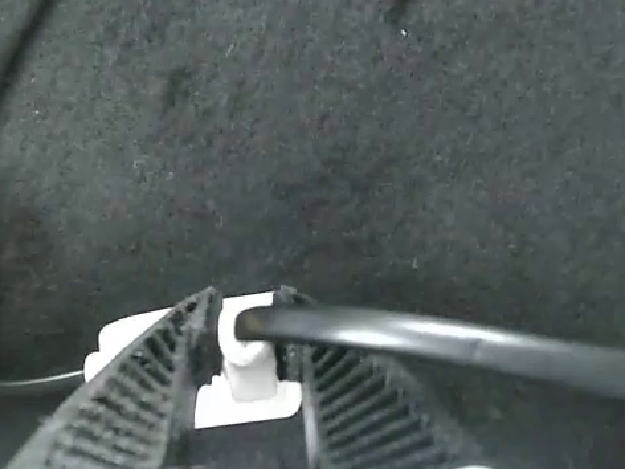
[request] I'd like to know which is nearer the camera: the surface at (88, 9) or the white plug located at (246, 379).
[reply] The white plug located at (246, 379) is closer to the camera.
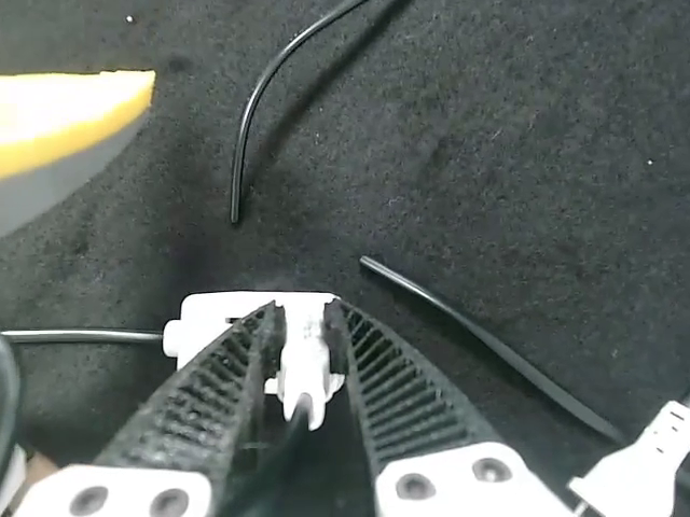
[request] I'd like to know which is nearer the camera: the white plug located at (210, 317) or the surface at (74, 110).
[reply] The surface at (74, 110) is closer to the camera.
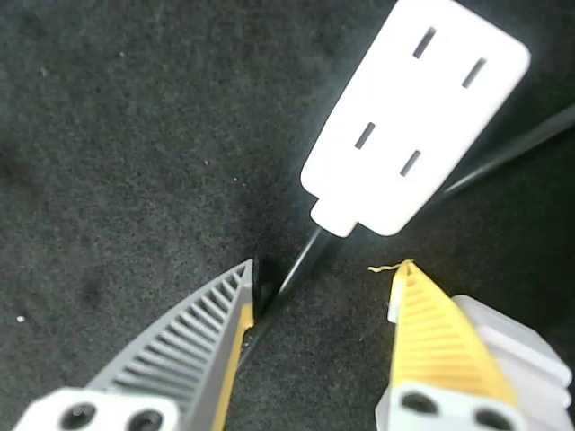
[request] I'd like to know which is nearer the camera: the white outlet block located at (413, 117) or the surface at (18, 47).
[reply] The white outlet block located at (413, 117) is closer to the camera.
